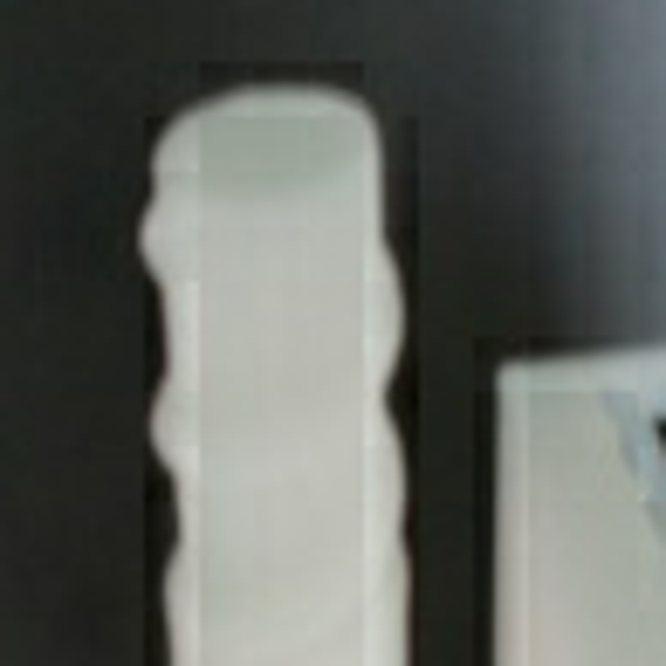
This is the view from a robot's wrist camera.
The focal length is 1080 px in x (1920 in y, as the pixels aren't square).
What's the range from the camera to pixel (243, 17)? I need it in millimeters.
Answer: 131 mm.
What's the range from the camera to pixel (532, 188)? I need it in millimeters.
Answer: 135 mm.
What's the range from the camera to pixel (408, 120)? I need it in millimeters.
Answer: 133 mm.
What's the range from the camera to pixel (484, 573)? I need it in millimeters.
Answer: 143 mm.
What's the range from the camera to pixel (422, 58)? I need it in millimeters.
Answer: 132 mm.
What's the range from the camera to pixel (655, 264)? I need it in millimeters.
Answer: 137 mm.
